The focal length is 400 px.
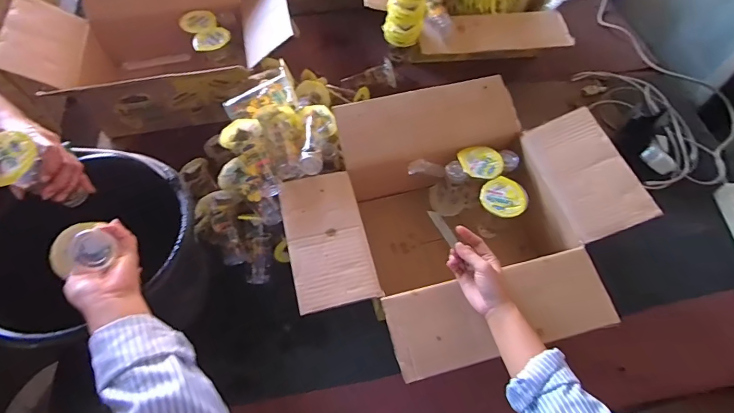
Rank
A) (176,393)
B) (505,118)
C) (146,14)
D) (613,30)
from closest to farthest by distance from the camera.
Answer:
(176,393) → (505,118) → (146,14) → (613,30)

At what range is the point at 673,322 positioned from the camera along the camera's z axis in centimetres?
74.3

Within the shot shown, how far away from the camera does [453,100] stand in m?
0.770

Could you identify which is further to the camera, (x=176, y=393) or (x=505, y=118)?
(x=505, y=118)

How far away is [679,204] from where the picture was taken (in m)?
0.855

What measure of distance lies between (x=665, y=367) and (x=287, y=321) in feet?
2.278

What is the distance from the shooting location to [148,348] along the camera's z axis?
37.0 centimetres

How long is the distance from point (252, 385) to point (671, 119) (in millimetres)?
1058

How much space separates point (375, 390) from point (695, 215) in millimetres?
763

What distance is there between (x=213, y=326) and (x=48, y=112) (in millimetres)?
1367

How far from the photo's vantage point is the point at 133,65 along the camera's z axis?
0.942 m

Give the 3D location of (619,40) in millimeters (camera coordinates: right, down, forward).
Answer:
(670, -440, 1055)

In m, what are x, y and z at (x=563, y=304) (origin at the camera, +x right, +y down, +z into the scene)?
(0.296, 0.148, 0.598)

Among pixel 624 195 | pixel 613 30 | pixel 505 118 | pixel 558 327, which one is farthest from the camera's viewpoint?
pixel 613 30

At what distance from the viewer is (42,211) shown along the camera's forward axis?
663 millimetres

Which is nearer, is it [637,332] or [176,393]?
[176,393]

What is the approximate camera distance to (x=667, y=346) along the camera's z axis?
2.414 ft

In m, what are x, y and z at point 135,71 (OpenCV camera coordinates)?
(-0.552, -0.323, 0.948)

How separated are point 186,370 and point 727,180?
1.093 metres

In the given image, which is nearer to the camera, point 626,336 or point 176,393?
point 176,393

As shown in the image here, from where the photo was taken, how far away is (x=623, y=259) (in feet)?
2.833

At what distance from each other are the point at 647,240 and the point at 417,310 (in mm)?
624

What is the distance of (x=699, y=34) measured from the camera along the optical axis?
3.291ft
